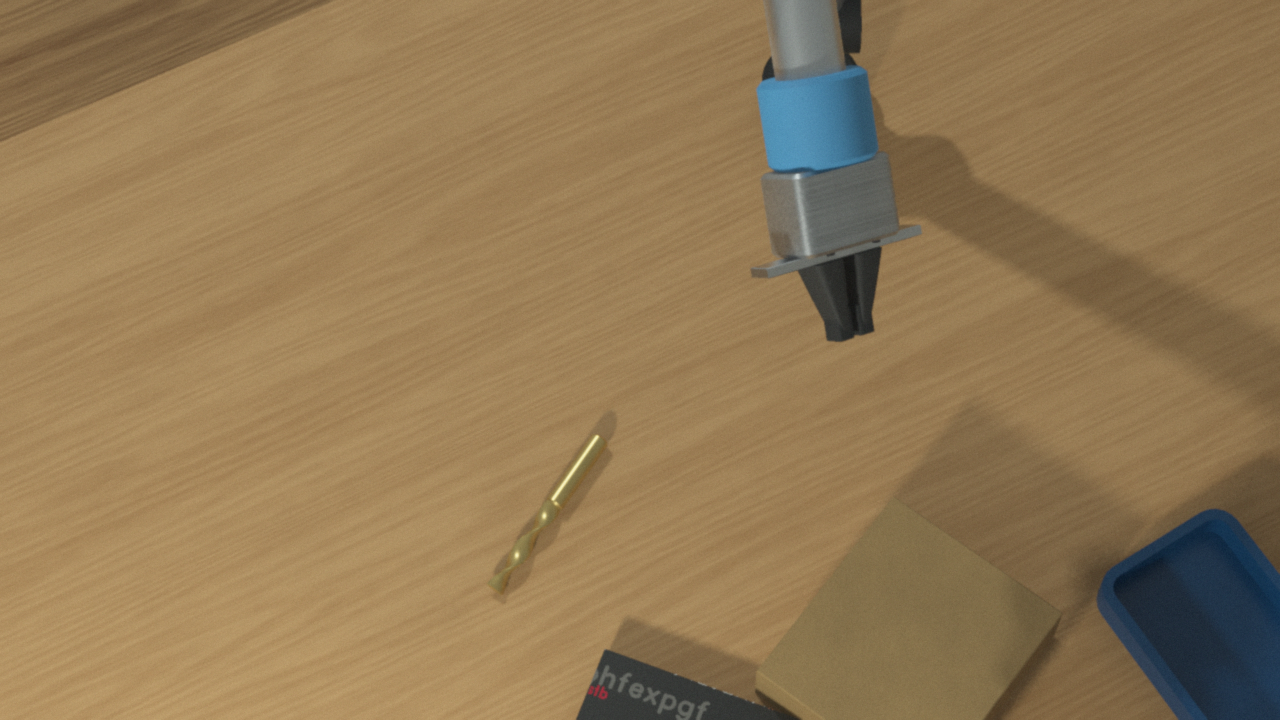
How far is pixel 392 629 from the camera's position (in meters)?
1.632

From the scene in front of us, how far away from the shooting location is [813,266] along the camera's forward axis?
1418 mm

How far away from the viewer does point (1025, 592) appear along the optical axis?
1582 mm

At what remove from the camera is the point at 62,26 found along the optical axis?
8.565 feet

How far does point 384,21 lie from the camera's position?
5.971 feet

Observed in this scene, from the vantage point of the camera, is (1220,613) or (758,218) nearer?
(1220,613)

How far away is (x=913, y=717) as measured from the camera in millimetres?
1551

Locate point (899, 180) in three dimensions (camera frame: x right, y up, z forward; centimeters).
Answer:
(17.8, 12.3, 175.6)

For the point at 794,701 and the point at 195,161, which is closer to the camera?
the point at 794,701

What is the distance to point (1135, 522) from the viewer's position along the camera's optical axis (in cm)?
164.9

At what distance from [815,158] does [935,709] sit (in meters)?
0.368

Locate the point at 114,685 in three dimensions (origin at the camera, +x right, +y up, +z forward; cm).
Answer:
(-33.4, -20.7, 162.1)

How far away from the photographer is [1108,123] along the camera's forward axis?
1.770m

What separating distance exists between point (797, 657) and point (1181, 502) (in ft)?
0.926

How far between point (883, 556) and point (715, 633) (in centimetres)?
12.0

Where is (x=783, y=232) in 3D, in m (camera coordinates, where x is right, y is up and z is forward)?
(0.080, 0.071, 1.415)

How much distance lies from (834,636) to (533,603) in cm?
19.9

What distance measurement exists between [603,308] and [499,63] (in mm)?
207

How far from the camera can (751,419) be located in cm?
168.5

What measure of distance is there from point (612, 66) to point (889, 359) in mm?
295

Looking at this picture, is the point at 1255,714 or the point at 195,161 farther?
the point at 195,161
